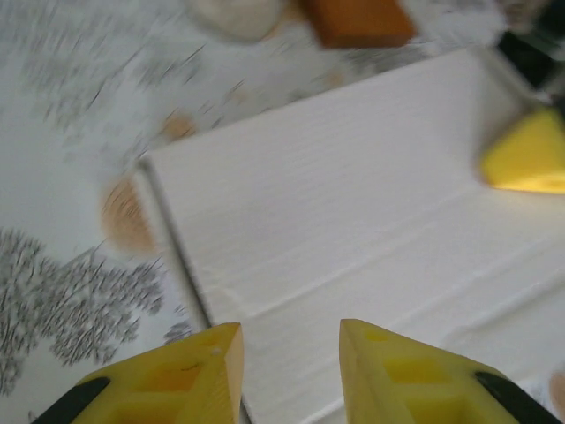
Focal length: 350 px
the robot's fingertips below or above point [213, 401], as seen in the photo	above
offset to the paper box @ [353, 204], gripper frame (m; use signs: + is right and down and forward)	[0.03, -0.01, 0.07]
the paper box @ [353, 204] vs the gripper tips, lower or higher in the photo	higher
